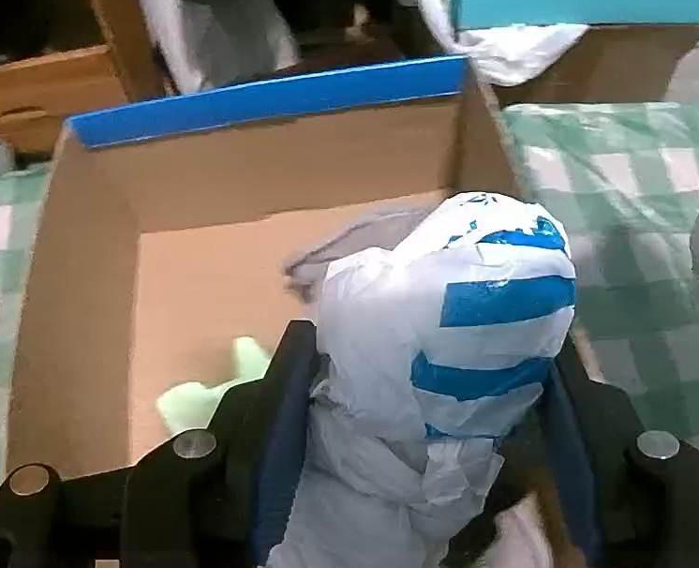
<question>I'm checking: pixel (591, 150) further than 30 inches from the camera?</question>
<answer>No.</answer>
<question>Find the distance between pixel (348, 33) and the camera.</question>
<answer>32.3 inches.</answer>
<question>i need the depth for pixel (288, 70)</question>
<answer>30.3 inches.</answer>
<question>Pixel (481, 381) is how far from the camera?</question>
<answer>3.6 inches.</answer>
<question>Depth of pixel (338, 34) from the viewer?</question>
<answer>32.5 inches.</answer>
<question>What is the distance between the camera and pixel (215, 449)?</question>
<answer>3.2 inches.</answer>
